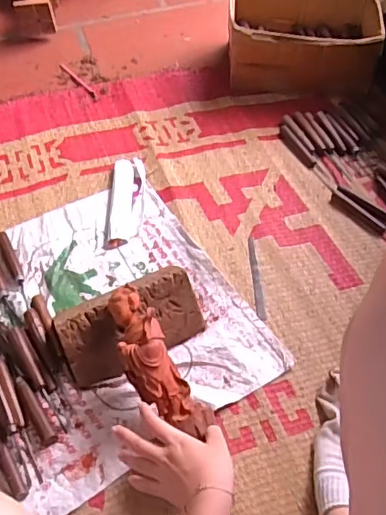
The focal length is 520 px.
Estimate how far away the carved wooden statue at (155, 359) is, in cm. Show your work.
Endpoints: (115, 289), (202, 441)
Real span ≈ 23.2 cm
Span in the image = √((202 − 115)² + (441 − 289)²) = 175 px
Depth = focal length × real span ÷ span in the image = 520 × 23.2 ÷ 175 = 68.9 cm
